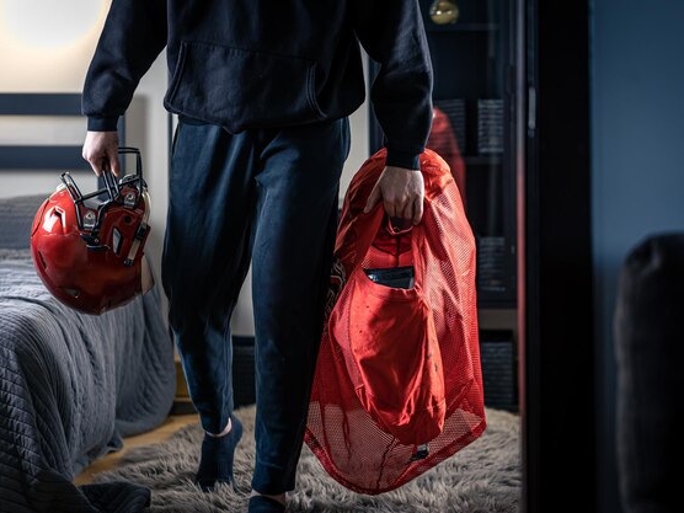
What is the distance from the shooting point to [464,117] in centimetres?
339

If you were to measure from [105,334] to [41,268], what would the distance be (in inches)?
30.6

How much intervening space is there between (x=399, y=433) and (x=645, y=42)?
89cm

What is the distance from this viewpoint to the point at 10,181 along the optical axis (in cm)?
347

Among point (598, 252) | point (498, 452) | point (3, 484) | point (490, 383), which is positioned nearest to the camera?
point (598, 252)

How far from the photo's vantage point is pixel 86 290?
161 cm

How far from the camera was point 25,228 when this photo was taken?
2980 mm

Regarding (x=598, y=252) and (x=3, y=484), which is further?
(x=3, y=484)

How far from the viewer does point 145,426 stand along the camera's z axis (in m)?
2.67

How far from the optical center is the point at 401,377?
1.63 metres

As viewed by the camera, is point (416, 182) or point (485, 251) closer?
point (416, 182)

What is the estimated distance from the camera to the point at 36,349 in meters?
1.76

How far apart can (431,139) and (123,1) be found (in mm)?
1942

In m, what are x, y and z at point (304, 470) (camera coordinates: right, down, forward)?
(-0.09, 0.53, 2.13)

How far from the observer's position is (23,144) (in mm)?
3482

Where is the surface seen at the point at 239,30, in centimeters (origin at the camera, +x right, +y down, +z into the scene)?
(-18, -40, 151)

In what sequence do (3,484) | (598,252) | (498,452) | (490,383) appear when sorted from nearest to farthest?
(598,252), (3,484), (498,452), (490,383)

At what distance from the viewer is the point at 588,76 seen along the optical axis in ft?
3.42

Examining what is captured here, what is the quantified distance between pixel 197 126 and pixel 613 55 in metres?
0.82

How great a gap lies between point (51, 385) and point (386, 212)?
2.55 feet

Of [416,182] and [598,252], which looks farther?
[416,182]

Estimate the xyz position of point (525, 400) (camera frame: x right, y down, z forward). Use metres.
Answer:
(0.23, 0.18, 1.09)

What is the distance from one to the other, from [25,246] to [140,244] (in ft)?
4.98
